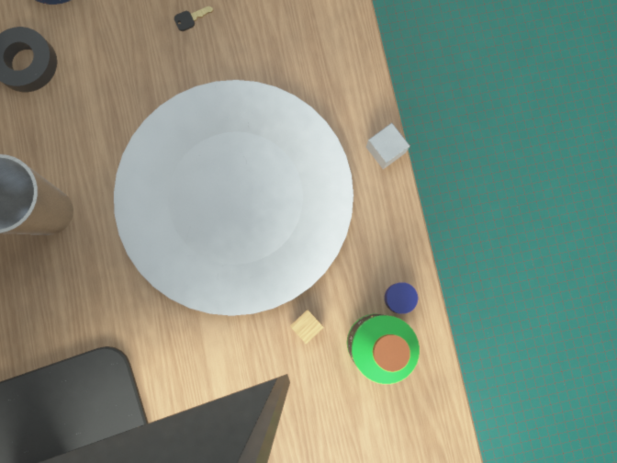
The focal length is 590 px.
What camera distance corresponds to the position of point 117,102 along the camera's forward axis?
64.7 centimetres

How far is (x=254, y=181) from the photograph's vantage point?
631 millimetres

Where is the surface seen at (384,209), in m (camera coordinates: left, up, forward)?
(-0.082, 0.023, 0.631)

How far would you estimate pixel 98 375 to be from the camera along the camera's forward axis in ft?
1.975

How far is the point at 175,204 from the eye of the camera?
629mm

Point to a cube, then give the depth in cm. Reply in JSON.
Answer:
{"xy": [307, 326], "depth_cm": 59.2}

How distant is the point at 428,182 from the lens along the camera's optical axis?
154.6 centimetres

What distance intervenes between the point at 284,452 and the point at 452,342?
0.208 m

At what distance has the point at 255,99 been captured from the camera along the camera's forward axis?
2.073 feet

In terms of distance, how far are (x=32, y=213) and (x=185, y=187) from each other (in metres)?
0.156

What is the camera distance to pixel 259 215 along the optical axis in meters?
0.627

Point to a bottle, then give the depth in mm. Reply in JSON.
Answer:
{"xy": [383, 348], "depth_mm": 485}

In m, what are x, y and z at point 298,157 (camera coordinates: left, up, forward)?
(0.010, 0.080, 0.631)

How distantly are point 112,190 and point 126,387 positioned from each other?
0.206 m

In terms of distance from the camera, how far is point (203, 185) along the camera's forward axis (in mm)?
631

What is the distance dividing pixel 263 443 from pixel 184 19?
0.524m
